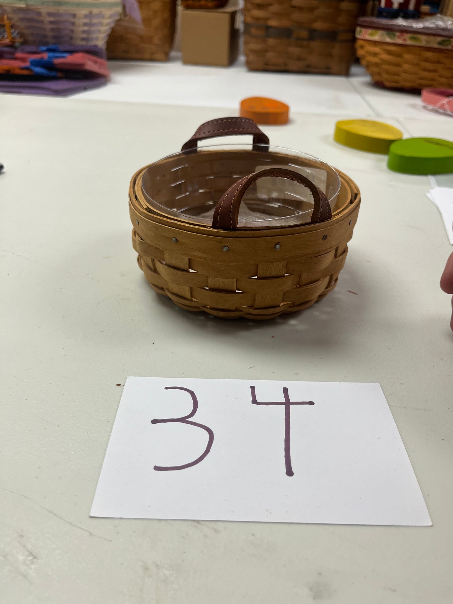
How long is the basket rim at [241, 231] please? 15.5 cm
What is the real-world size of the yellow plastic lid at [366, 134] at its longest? 7.9 cm
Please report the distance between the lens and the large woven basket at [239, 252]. 51.0 cm
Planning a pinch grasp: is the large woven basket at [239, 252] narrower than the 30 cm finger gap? yes
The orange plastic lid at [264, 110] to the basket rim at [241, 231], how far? 48.7 cm
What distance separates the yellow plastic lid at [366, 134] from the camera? 86.0 cm
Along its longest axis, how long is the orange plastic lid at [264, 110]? 6.4 cm
